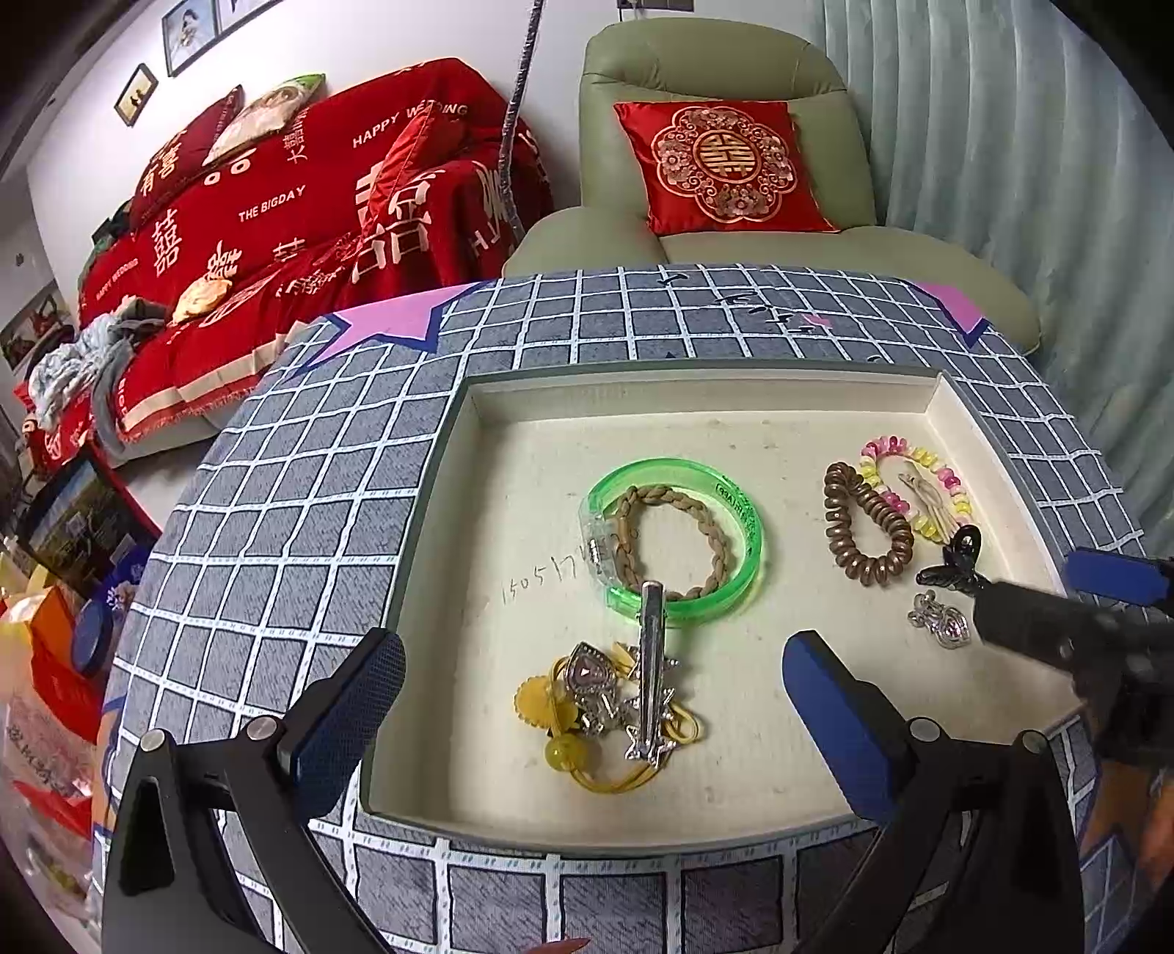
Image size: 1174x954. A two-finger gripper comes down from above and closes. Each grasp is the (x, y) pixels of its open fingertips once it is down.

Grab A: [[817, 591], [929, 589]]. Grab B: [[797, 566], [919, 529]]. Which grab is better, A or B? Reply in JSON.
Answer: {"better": "B", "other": "slips"}

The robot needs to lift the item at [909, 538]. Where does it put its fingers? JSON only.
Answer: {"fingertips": [[781, 522], [919, 525]]}

